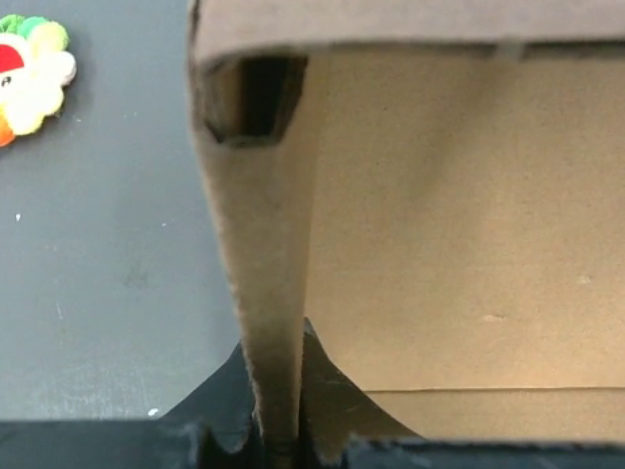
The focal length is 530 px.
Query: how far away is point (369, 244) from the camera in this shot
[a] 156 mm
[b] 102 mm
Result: [a]
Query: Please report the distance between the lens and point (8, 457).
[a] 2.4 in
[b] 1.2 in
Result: [b]
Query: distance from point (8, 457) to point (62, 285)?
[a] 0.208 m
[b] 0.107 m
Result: [a]
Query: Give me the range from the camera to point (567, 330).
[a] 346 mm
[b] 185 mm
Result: [b]
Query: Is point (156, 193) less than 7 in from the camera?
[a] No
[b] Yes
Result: [a]
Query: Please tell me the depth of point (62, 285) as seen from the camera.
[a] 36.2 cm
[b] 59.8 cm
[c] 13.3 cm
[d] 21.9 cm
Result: [d]
